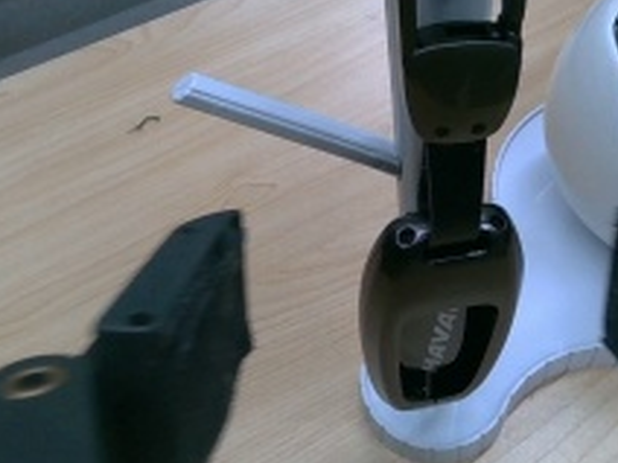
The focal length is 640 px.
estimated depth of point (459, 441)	226 mm.
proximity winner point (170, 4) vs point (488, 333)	Point (488, 333).
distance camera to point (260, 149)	352 mm.
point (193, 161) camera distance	352 mm.
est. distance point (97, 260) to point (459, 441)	192 mm.
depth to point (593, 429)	234 mm.
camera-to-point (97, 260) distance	318 mm.
